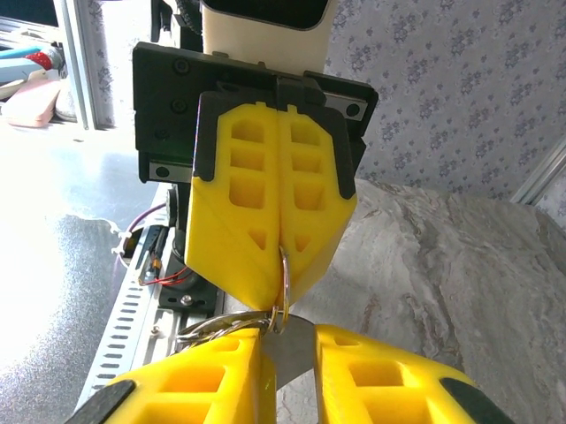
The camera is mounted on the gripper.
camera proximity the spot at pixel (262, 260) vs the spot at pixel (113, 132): The spot at pixel (262, 260).
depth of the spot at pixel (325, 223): 0.101 metres.
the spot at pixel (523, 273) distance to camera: 0.617 metres.
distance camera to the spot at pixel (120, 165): 0.614 metres.
